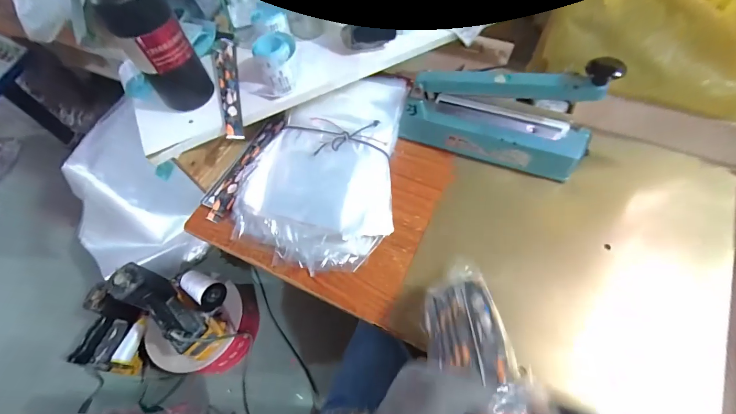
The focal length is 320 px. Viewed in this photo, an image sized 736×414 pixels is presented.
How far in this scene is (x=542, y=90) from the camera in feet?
1.505

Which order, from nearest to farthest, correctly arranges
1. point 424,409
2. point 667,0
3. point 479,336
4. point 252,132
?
point 424,409 → point 479,336 → point 667,0 → point 252,132

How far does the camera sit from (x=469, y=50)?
0.605 meters

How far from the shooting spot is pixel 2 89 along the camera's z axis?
95.3 cm

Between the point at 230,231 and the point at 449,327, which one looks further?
the point at 230,231

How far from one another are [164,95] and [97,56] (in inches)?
41.72

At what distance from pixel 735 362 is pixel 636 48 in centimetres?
44.8

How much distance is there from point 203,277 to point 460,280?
64.2 centimetres

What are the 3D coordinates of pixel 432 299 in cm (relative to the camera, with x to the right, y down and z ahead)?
(8.4, 12.0, 41.3)

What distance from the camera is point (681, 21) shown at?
430mm

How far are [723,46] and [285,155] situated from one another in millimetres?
629

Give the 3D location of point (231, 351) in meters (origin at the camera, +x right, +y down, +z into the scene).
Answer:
(-0.364, 0.387, 0.850)

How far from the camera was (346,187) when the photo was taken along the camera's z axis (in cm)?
51.2

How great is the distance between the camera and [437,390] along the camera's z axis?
0.850ft

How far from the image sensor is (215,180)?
573 mm

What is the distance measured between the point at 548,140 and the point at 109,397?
122.5 centimetres

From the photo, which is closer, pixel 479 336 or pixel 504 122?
pixel 479 336

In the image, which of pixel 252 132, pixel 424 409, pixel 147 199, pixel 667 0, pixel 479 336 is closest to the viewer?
pixel 424 409

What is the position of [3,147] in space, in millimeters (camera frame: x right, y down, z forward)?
(-1525, -249, 1327)

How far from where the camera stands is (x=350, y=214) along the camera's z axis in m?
0.495

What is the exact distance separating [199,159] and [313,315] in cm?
58.3

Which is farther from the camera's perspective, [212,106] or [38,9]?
[38,9]

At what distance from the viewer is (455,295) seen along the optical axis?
39.4cm
